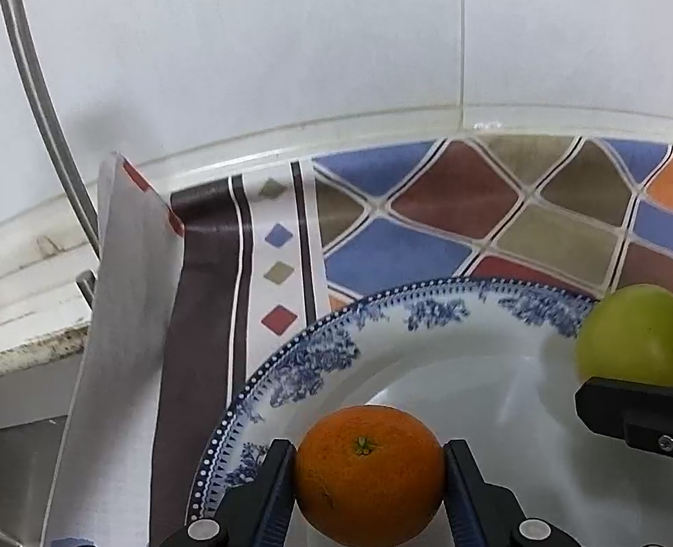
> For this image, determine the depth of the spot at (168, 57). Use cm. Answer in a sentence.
The spot at (168, 57) sits about 22.1 centimeters away.
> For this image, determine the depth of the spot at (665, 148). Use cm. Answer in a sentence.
The spot at (665, 148) sits about 27.0 centimeters away.
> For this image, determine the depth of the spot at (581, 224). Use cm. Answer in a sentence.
The spot at (581, 224) sits about 25.2 centimeters away.
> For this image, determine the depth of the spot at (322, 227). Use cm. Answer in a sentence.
The spot at (322, 227) sits about 26.9 centimeters away.
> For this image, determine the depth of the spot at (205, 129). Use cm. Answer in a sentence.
The spot at (205, 129) sits about 25.5 centimeters away.
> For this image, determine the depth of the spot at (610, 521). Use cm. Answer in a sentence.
The spot at (610, 521) sits about 10.4 centimeters away.
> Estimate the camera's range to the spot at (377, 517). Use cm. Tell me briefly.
Maybe 8.8 centimeters.
